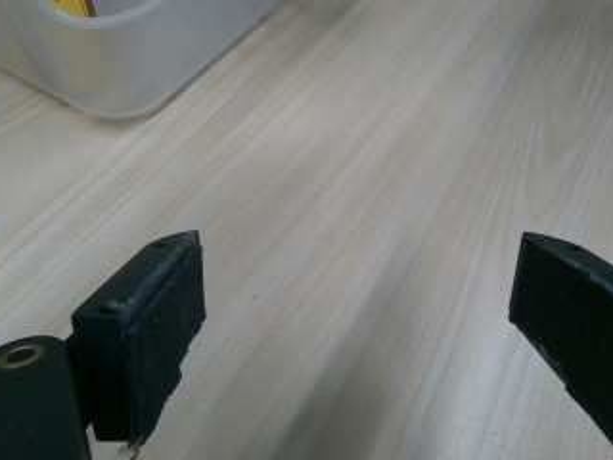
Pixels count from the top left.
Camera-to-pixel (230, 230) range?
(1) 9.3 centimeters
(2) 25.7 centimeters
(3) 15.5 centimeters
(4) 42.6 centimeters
(3)
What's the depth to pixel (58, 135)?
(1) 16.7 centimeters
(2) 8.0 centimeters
(1)
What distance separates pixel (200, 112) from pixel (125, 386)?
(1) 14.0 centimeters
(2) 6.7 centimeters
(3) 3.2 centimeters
(1)
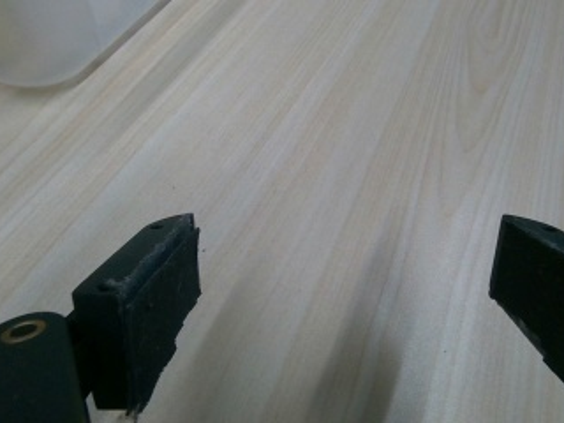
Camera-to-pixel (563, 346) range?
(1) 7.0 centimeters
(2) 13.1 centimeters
(1)
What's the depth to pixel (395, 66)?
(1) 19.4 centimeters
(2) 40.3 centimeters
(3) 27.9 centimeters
(1)
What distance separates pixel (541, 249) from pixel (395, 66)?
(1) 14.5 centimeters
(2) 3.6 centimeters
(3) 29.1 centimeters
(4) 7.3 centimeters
(1)
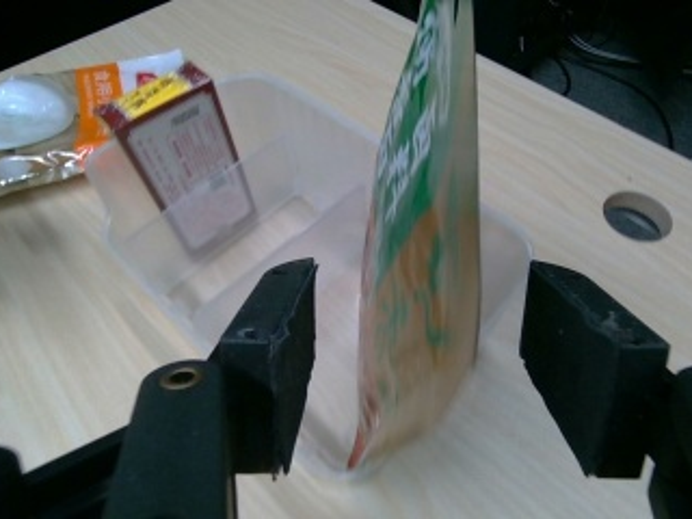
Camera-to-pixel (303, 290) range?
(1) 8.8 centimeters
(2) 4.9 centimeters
(1)
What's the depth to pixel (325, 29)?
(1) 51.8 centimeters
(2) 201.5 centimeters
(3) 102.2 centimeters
(1)
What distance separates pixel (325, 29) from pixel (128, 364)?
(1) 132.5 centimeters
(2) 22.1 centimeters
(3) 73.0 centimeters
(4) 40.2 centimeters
(4)
